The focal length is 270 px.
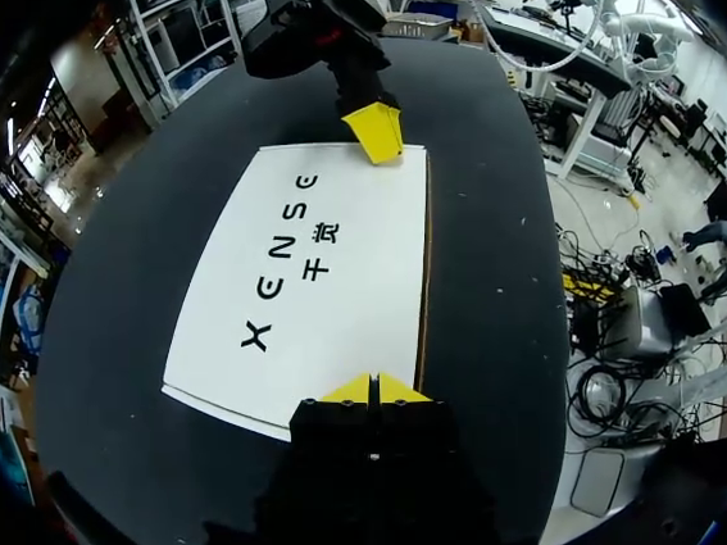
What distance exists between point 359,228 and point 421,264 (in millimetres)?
40

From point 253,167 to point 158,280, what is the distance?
137 millimetres

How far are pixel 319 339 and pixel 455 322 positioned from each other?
8.4cm

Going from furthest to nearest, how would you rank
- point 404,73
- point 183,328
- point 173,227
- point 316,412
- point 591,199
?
1. point 591,199
2. point 404,73
3. point 173,227
4. point 183,328
5. point 316,412

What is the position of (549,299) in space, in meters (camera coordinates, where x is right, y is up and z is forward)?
(0.130, -0.018, 0.157)

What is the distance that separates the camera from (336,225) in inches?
6.07

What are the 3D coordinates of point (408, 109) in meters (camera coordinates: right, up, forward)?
(0.050, 0.191, 0.272)

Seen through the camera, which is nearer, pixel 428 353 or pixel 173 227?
pixel 428 353

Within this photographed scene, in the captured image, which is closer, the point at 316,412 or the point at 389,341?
the point at 316,412

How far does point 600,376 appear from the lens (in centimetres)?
62.9

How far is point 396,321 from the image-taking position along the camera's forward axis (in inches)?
4.96

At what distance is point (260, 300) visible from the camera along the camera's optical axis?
5.50 inches

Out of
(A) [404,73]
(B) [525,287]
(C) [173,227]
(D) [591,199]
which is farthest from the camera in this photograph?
(D) [591,199]

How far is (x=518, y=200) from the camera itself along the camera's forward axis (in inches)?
7.80

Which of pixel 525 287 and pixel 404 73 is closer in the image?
pixel 525 287

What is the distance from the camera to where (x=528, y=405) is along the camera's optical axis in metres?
0.13

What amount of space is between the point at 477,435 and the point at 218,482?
0.561 feet

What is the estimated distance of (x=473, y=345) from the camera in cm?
15.0

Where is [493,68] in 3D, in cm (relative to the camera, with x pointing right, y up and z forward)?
(23.3, 38.2, 35.4)

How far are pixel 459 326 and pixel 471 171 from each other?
14.3 centimetres

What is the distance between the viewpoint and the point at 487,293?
165 mm

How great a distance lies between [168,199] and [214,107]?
9.21 inches

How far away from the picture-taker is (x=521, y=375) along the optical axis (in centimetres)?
13.8
